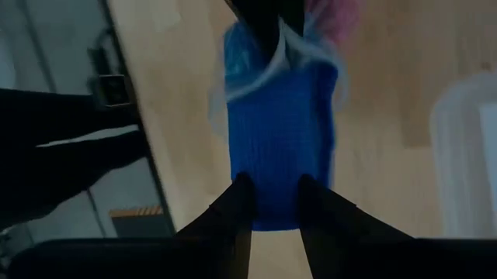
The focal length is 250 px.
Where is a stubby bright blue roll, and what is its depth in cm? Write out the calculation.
Position in the image: (280, 117)
Edge pixels: (282, 71), (282, 229)
Apparent size = 229 - 71 = 158 px
Physical size ≈ 5.9 cm
Depth = focal length · physical size / apparent size = 250 · 5.9 / 158 = 9.3 cm
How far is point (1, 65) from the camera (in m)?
1.959
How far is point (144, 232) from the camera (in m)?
1.786
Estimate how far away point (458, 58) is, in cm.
19.2
